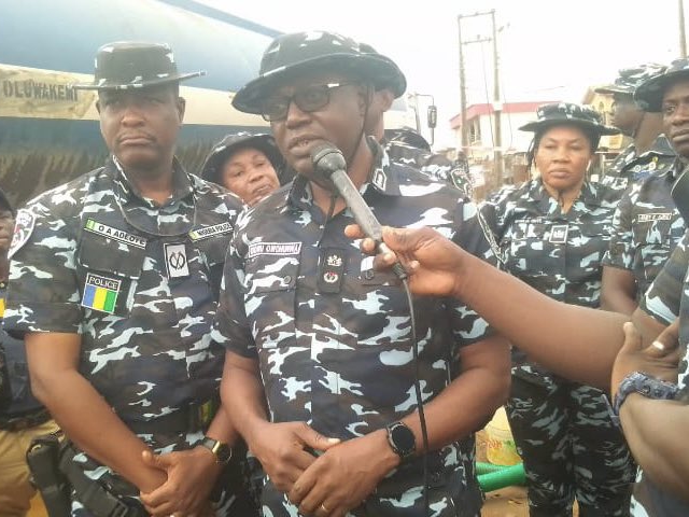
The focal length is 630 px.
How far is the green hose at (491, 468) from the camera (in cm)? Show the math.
Endpoints: (475, 467), (508, 467)
Physical size ≈ 23.7 cm
Size in pixels = 508 − 475 = 33 px
Depth = focal length × physical size / size in pixels = 630 × 23.7 / 33 = 452.5 cm
